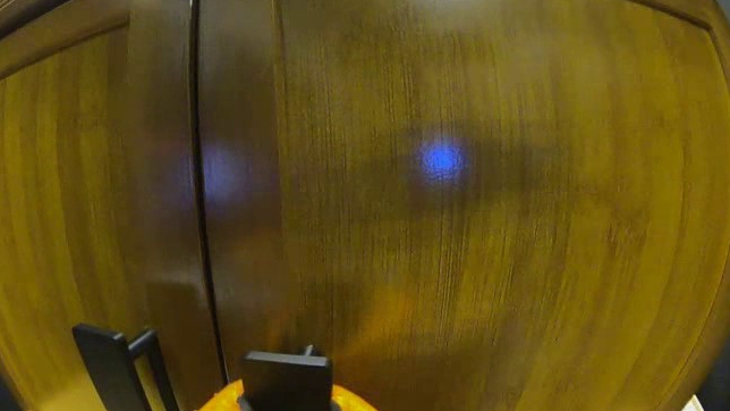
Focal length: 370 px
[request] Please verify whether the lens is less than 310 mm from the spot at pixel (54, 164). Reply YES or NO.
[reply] YES
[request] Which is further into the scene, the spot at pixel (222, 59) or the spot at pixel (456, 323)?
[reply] spot at pixel (456, 323)
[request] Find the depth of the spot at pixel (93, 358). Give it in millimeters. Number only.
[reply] 116
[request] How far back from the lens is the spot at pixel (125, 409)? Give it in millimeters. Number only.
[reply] 120
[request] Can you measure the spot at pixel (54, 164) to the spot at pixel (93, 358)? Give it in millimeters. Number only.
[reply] 116
